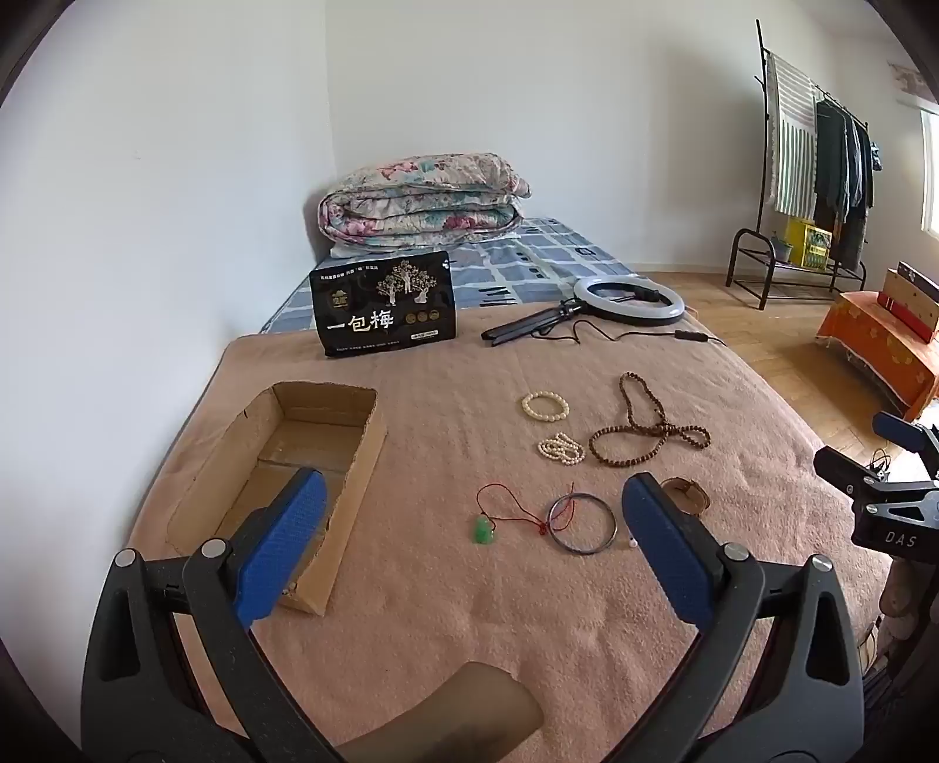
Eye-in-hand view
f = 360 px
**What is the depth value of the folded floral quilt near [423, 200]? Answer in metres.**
1.141 metres

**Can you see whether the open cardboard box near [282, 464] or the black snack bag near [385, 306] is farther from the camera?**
the black snack bag

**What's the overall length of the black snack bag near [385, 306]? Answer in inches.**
9.4 inches

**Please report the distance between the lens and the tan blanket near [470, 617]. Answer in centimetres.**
24.8 centimetres

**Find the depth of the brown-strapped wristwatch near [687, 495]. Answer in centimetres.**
32.5 centimetres

